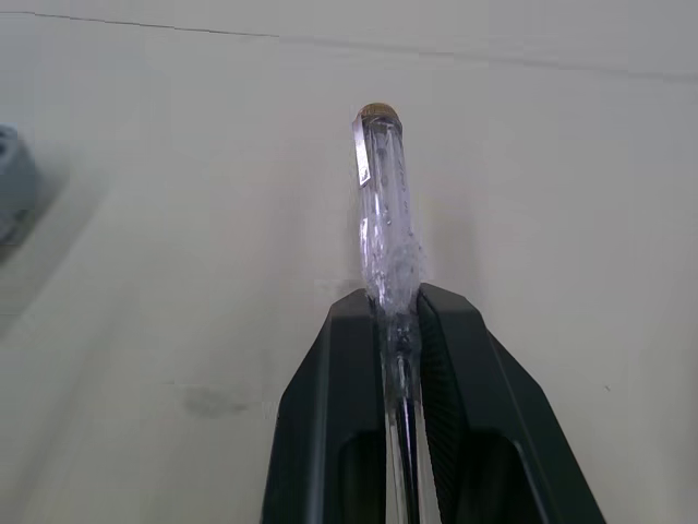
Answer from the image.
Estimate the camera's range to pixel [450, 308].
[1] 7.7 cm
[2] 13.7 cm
1
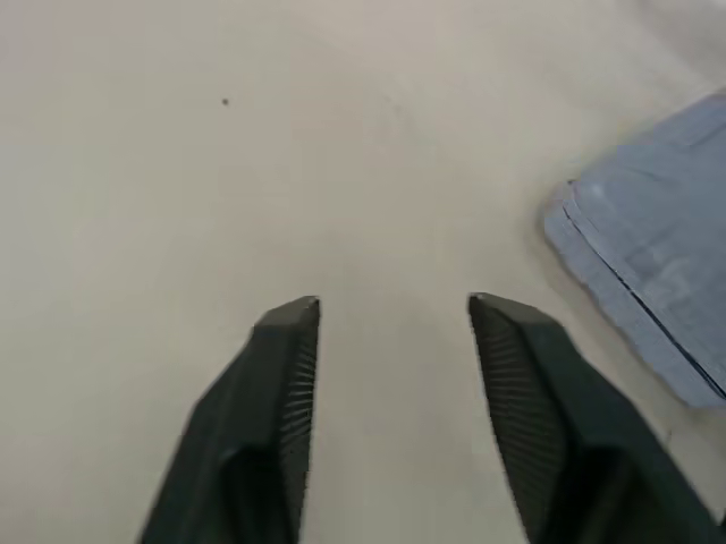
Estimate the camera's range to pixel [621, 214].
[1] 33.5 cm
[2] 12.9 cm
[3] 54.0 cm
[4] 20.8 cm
4
